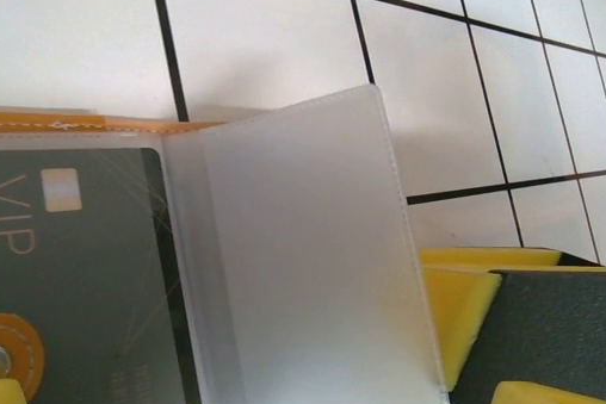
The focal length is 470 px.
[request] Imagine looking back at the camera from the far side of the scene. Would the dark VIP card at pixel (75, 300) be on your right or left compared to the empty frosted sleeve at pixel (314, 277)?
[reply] right
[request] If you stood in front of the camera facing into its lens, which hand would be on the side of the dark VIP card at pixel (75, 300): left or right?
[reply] right
